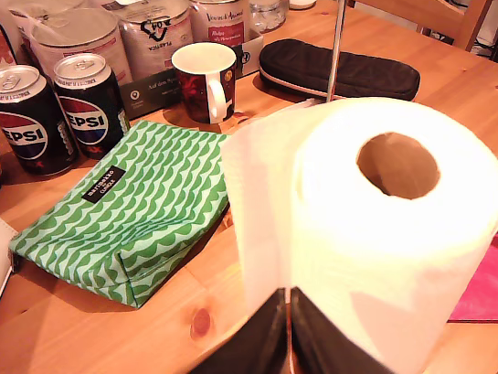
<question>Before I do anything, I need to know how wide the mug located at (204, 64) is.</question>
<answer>Around 6.9 cm</answer>
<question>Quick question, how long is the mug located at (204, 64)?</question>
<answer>Around 10.5 cm</answer>
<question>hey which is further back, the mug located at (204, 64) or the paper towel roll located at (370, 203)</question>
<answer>The mug</answer>
